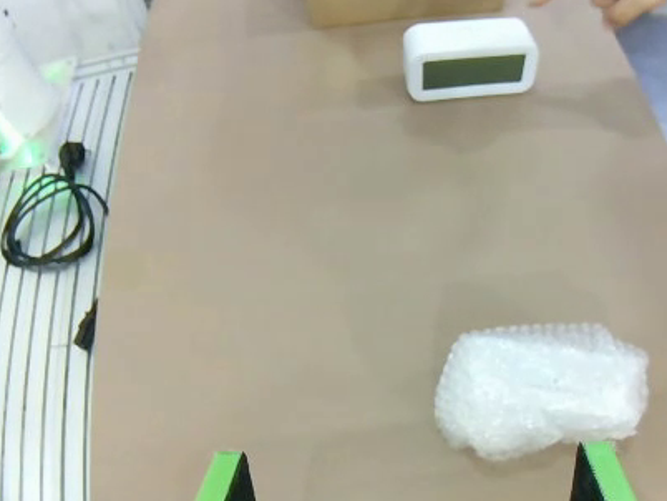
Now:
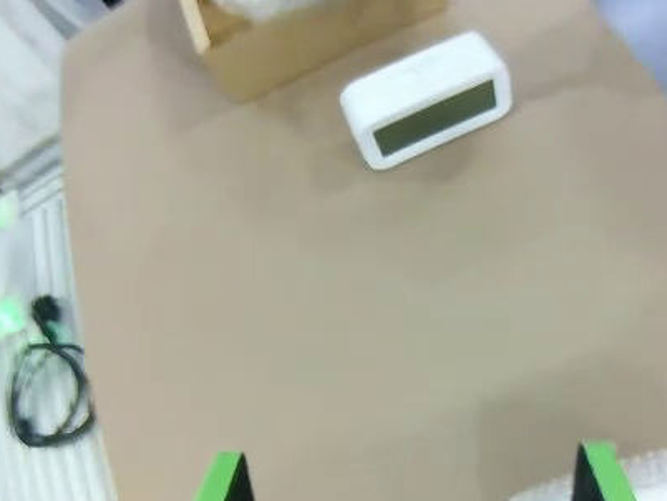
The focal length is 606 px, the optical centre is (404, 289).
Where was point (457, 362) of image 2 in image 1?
[437, 247]
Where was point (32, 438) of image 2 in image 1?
[16, 257]
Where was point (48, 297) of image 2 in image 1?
[79, 145]
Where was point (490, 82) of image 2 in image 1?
[523, 56]
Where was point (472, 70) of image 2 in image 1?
[512, 41]
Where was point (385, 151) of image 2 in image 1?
[426, 86]
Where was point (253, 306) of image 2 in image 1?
[279, 167]
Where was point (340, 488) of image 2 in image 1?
[310, 320]
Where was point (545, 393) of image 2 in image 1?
[503, 289]
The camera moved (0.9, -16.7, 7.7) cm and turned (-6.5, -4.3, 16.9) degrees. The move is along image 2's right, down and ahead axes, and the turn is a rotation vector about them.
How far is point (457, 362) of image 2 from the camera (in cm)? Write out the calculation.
Same point in image 1: (437, 247)
Lens distortion: small
With the camera's turn undone = (437, 247) rotated by (6.5, 4.3, -16.9) degrees = (459, 163)
Parallax in y = 163 - 362 = -199 px
Pixels from centre = 163 - 289 = -126 px
Depth = (focal length * move down - pixels from centre * move ahead) / parallax = (606 * (-16.7) - (-126) * 7.7) / (-199) = (-10120.2 - (-970.2)) / (-199) = -9150 / (-199) = 46.0 cm
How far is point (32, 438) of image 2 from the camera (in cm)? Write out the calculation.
Same point in image 1: (16, 257)
Lens distortion: too large to triangulate
Estimated depth ~ 65.1 cm
